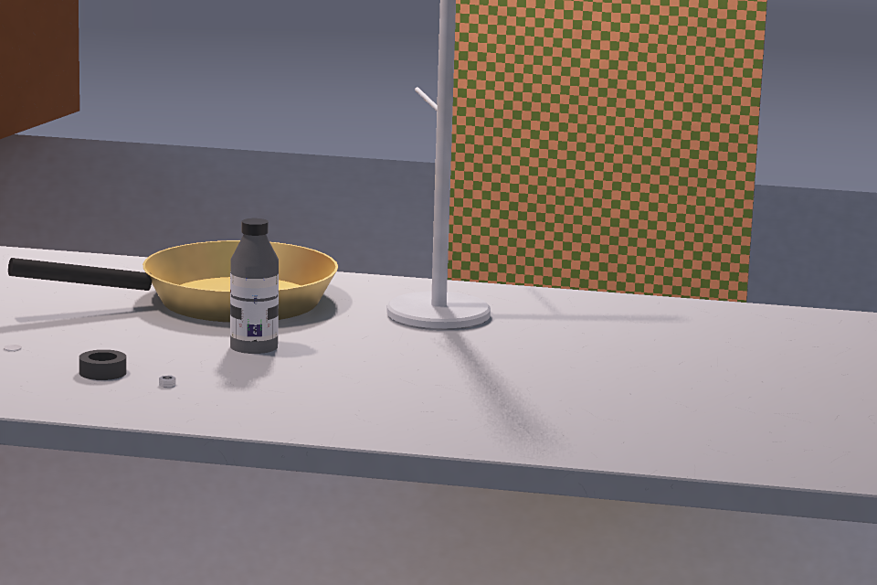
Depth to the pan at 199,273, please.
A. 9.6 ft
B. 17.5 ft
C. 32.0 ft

A

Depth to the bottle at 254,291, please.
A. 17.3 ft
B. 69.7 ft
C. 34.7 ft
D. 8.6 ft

D

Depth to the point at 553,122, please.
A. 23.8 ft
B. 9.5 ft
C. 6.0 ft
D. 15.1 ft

D

